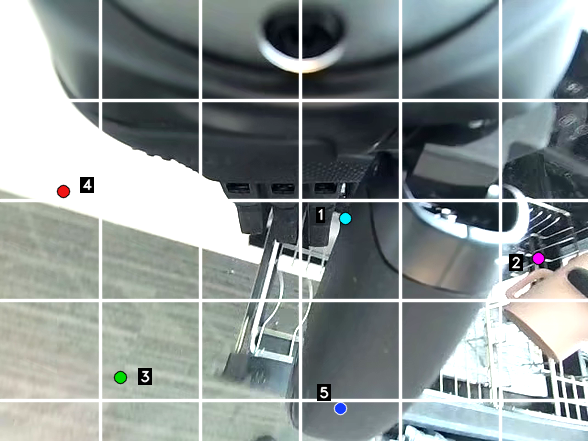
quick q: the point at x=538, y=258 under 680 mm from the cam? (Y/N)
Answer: Y
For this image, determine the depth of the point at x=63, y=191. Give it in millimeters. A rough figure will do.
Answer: ~654 mm
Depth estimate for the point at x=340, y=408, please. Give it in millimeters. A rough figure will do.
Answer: ~86 mm
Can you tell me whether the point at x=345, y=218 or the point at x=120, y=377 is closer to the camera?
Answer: the point at x=345, y=218
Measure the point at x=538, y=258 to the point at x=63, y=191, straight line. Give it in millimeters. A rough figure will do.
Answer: ~984 mm
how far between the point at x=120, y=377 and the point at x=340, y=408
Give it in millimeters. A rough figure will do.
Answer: ~731 mm
